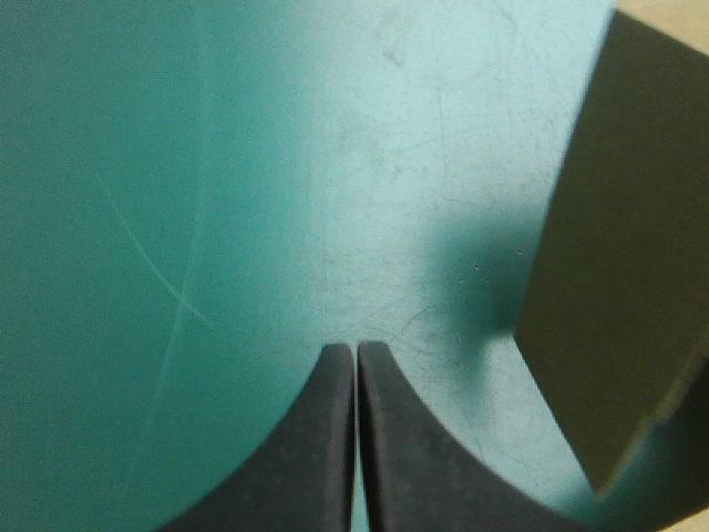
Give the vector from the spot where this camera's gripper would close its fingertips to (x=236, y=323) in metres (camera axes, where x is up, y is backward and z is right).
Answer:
(-0.018, -0.204, -0.069)

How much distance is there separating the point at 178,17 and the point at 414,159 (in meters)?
0.18

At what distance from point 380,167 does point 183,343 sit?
0.16 metres

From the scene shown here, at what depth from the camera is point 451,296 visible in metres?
0.34

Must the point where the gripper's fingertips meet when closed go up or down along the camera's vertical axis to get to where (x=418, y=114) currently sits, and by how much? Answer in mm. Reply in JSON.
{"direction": "up", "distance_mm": 113}

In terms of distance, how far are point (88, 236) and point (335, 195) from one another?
0.490 feet

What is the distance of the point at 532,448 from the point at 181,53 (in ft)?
1.07

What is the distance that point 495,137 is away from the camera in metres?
0.36

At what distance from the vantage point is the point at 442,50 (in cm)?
37.2

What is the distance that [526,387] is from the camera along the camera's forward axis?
0.33 meters

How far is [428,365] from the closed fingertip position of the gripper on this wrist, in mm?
218

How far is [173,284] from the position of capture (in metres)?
0.33

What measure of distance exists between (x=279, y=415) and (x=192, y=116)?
0.19 meters

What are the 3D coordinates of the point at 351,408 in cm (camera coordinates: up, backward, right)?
(-3.0, -9.6, 0.0)

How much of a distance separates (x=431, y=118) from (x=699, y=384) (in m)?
0.23

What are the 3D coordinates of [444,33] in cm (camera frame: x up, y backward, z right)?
(13.9, -37.4, 6.4)

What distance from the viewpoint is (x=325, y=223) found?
34.1 centimetres

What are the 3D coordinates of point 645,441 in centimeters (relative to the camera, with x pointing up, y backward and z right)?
(-12.0, -32.6, 17.3)

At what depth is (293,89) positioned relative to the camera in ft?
1.18

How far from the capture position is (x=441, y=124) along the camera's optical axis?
36.1 centimetres

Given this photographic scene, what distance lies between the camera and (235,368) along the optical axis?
318 millimetres

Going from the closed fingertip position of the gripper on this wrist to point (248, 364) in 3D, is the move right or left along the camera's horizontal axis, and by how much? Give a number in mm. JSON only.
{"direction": "left", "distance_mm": 61}
